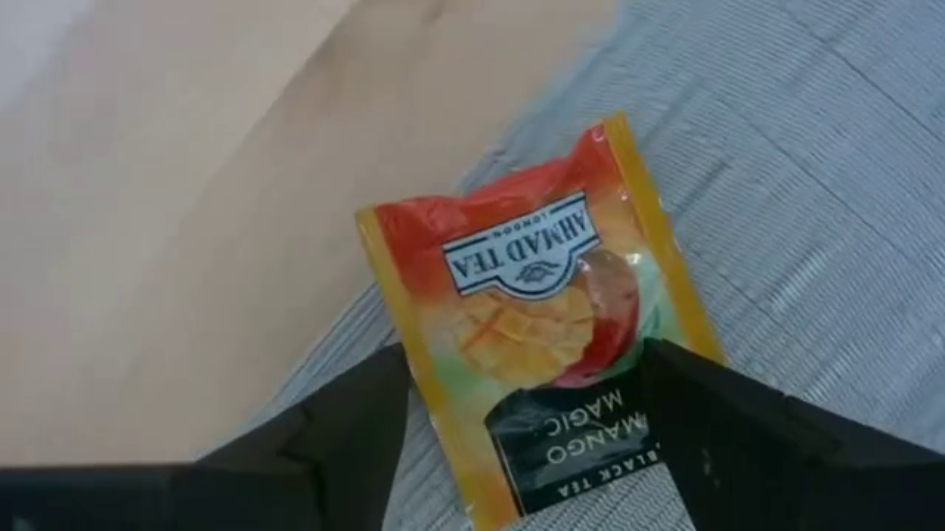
tool tip to the orange-yellow tea sachet, distance please
Report lengths in cm. No need to be exact.

The distance separating the orange-yellow tea sachet from the fingertips is 2 centimeters.

